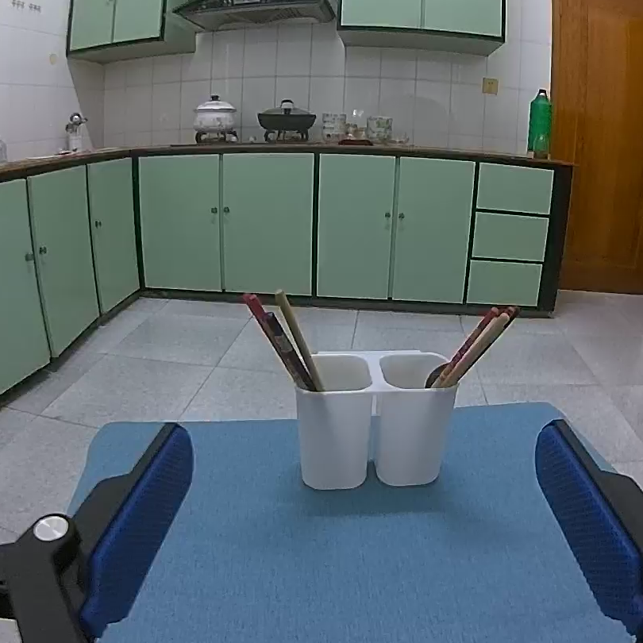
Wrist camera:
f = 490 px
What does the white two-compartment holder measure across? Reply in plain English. roughly 5.6 in
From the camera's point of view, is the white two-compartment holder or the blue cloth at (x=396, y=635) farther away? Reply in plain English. The white two-compartment holder is more distant.
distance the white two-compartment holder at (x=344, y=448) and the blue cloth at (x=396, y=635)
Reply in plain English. 7.3 in
